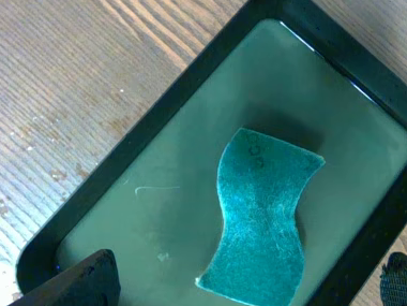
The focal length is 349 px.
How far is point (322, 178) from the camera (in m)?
0.280
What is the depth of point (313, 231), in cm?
27.5
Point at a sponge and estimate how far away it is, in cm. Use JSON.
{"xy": [259, 220], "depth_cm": 24.1}
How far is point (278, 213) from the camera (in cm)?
24.3
